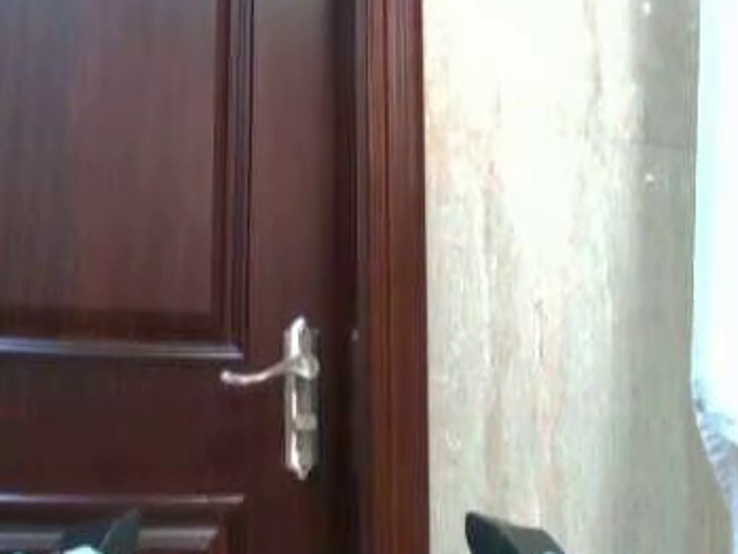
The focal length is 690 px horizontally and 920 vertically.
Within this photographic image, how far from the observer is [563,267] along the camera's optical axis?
0.851 m

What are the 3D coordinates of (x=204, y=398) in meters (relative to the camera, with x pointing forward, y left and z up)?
(0.797, 0.196, -0.109)

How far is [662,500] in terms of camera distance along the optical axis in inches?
33.44

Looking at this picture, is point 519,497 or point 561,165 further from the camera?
point 561,165

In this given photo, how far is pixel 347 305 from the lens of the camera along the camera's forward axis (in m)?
0.807

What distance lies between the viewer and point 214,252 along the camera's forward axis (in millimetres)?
824

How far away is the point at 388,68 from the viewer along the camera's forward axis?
2.633ft

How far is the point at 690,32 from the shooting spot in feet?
3.077

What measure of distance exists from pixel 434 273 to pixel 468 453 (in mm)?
157

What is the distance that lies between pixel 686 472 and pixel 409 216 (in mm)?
409

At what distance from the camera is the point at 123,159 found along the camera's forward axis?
80.5 centimetres

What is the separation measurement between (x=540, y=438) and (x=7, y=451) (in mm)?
611

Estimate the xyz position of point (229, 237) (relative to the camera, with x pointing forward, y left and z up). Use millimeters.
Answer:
(832, 172, 37)

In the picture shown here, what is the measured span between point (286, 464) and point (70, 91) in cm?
43.2

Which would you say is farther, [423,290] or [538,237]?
[538,237]

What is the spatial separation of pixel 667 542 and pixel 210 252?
0.599 m

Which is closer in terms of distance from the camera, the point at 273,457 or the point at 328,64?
the point at 273,457

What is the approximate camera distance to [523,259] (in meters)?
0.837

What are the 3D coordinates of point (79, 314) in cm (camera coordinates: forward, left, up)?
(76.5, 34.0, -3.2)

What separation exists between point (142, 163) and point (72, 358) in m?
0.197

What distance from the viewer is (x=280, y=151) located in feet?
2.837
